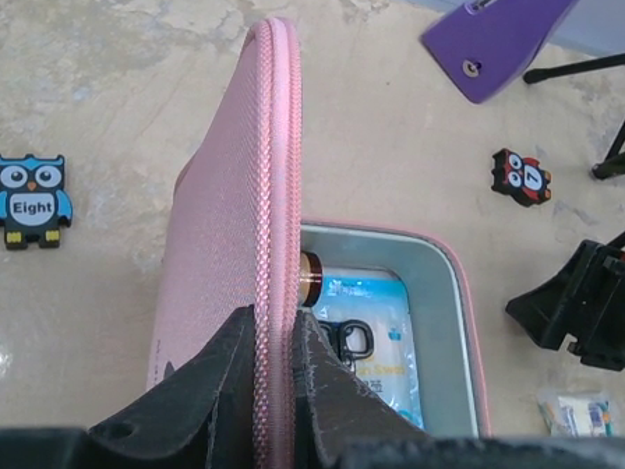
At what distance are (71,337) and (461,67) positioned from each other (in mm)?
492

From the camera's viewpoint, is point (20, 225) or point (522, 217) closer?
point (20, 225)

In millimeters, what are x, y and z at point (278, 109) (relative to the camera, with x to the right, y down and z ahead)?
(-10, -35, 150)

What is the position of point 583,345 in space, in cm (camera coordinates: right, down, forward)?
(22.3, 9.1, 44.8)

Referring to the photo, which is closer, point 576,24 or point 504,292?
point 504,292

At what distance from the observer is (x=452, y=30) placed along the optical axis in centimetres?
60.6

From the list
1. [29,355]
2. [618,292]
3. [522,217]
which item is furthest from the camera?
[522,217]

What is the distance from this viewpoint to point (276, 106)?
0.151m

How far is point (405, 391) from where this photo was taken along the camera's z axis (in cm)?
45.8

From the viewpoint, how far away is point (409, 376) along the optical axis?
46.4 centimetres

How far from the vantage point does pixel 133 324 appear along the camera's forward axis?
407mm

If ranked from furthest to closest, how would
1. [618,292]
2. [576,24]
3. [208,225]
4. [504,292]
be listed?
[576,24] > [504,292] > [618,292] > [208,225]

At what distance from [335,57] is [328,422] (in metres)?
0.546

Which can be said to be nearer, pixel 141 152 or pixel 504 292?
pixel 141 152

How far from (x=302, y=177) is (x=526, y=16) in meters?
0.288

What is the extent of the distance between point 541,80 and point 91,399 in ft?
2.025

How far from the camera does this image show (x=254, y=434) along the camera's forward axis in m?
0.117

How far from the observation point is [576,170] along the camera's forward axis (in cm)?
67.8

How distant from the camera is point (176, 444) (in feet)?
0.200

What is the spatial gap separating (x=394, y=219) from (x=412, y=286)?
0.260 feet

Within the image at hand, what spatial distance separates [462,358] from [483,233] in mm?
193

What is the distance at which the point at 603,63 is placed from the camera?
61.2cm

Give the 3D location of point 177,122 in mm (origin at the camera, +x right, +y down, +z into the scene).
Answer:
(-119, -99, 477)
